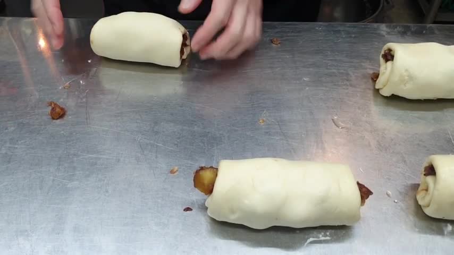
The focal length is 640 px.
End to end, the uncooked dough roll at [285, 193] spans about 153 mm.
